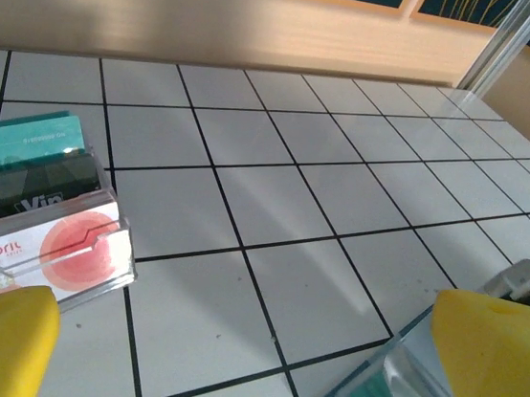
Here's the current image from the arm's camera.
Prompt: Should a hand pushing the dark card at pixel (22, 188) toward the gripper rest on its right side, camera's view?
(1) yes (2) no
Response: 2

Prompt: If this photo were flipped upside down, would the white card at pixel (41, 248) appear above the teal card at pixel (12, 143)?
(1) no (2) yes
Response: 2

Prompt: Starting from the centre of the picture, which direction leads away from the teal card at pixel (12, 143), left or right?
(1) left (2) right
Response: 2

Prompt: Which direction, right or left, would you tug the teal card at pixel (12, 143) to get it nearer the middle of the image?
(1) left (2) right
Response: 2

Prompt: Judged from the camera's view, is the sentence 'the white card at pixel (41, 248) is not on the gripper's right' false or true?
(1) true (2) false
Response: 1

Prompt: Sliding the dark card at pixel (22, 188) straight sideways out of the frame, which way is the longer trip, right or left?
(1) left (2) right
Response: 2

